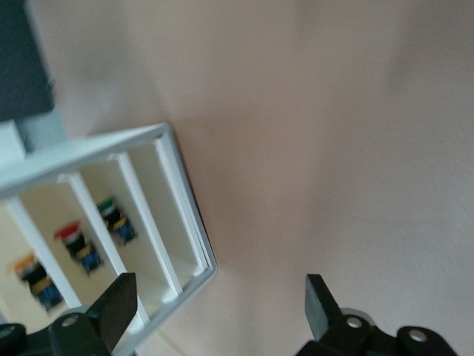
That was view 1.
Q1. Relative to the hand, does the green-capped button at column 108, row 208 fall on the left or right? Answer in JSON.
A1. {"value": "left"}

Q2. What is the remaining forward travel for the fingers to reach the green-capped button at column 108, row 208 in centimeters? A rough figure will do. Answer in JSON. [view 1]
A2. {"value_cm": 31}

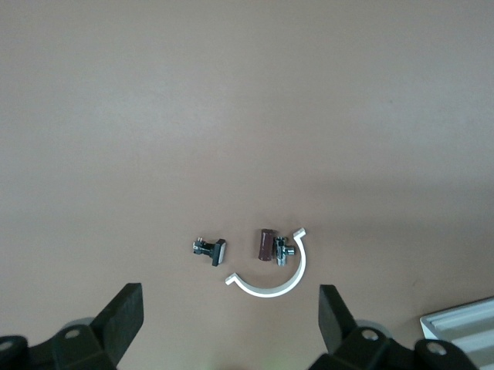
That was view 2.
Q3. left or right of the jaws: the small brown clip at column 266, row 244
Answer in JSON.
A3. {"value": "right"}

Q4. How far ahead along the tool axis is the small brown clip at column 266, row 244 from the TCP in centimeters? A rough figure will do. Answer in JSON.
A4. {"value_cm": 44}

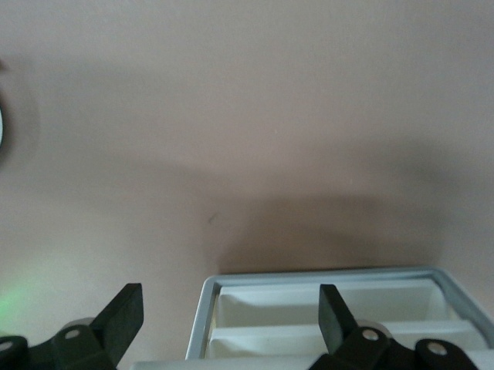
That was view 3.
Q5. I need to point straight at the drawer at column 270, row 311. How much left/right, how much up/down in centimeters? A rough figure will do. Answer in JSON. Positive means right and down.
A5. {"right_cm": 4, "down_cm": 10}

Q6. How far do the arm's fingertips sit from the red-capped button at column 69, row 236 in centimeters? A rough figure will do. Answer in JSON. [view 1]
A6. {"value_cm": 35}

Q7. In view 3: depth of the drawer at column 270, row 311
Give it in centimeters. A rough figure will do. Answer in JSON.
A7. {"value_cm": 36}

